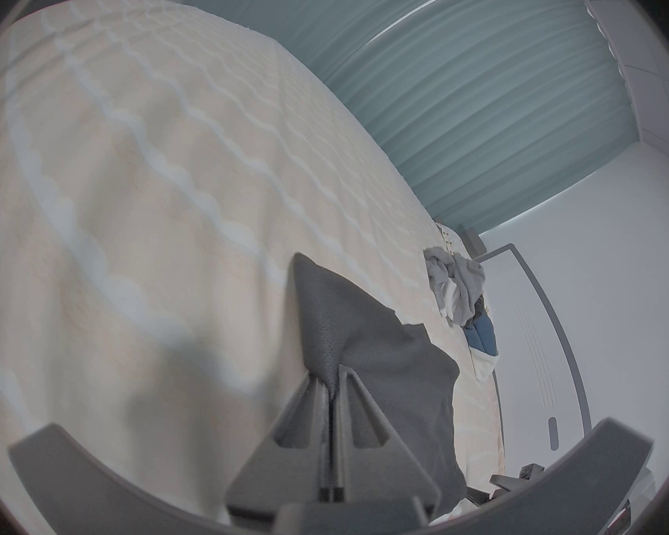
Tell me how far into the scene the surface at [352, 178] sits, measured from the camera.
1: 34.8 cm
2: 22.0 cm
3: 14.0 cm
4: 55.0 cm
1

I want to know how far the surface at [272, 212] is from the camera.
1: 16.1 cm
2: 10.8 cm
1

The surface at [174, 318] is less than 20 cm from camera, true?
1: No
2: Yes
2

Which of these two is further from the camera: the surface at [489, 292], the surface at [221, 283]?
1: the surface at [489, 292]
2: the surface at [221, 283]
1

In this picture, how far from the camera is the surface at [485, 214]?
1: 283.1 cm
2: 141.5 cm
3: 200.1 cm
2

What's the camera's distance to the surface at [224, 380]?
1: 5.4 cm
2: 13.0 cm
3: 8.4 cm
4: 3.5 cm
3

